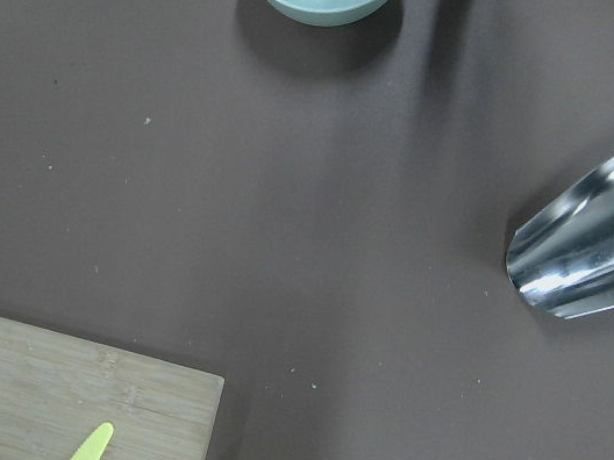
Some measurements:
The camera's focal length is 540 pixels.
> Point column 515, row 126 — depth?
41.5 centimeters
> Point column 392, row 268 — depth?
40.5 centimeters
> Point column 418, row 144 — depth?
41.9 centimeters
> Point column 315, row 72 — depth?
43.5 centimeters
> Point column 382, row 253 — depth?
40.8 centimeters
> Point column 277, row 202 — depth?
42.1 centimeters
